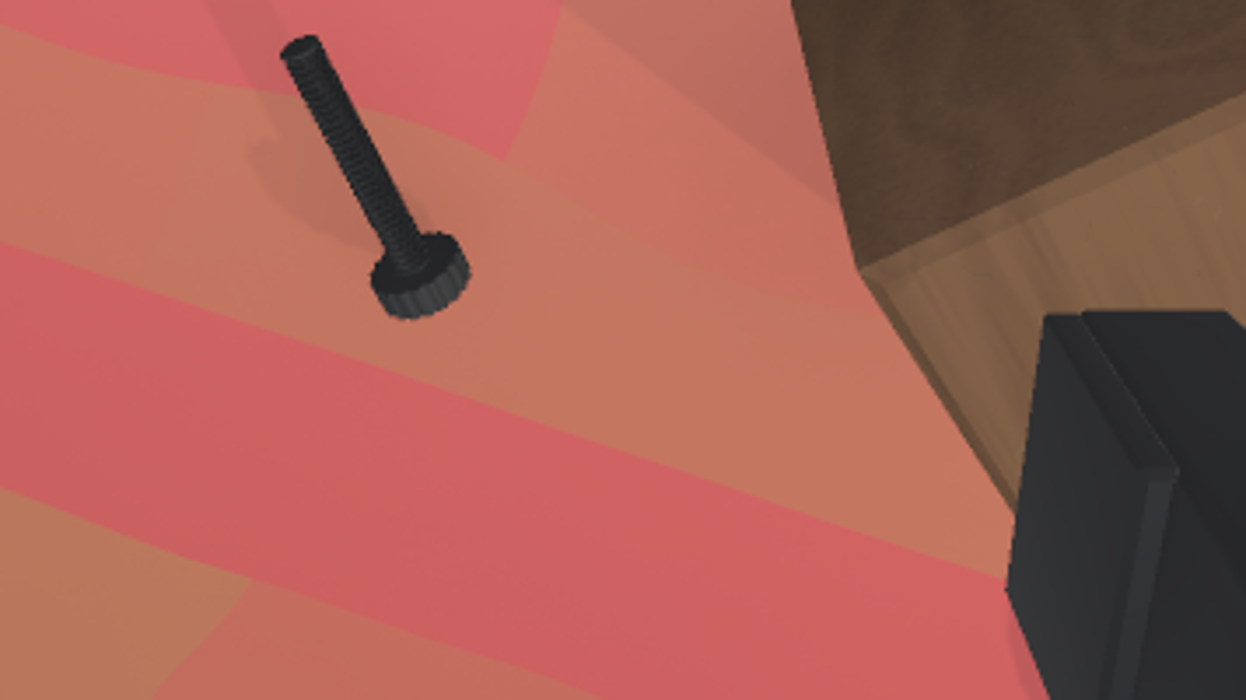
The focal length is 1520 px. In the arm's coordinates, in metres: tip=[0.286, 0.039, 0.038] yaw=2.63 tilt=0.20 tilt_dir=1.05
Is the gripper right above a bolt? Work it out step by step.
Bolt: at (411, 253)
Spot straight below the gripper: (441, 63)
Offset right in the picture ≈ -0.004 m
Offset up in the picture ≈ -0.018 m
Picture right, in the arm's axes = (cos(yaw), sin(yaw)) = (cos(2.63), sin(2.63)) = (-0.872, 0.490)
Picture up, in the arm's axes = (-sin(yaw), cos(yaw)) = (-0.490, -0.872)
Move = offset right × picture right + offset up × picture up = -0.004 × (-0.872, 0.490) + (-0.018) × (-0.490, -0.872) = (0.012, 0.014) m
New position = tip + move = (0.286, 0.039) + (0.012, 0.014) = (0.298, 0.053) m
Distance to move = √(0.012² + 0.014²) = 0.018 m
Lined up (within 0.02 m)? 0.018 < 0.02, so yes
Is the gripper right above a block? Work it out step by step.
Block: at (1167, 145)
Spot straight below the gripper: (441, 63)
Offset right in the picture ≈ 0.051 m
Offset up in the picture ≈ 0.018 m, after correcting for the viewing angle (in raw pixels, the point is below the landing spot)
Picture right, in the arm's axes = (cos(yaw), sin(yaw)) = (cos(2.63), sin(2.63)) = (-0.872, 0.490)
Picture up, in the arm's axes = (-sin(yaw), cos(yaw)) = (-0.490, -0.872)
Move = offset right × picture right + offset up × picture up = 0.051 × (-0.872, 0.490) + 0.018 × (-0.490, -0.872) = (-0.053, 0.009) m
New position = tip + move = (0.286, 0.039) + (-0.053, 0.009) = (0.233, 0.048) m
Distance to move = √((-0.053)² + 0.009²) = 0.054 m
Lined up (within 0.02 m)? 0.054 ≥ 0.02, so no
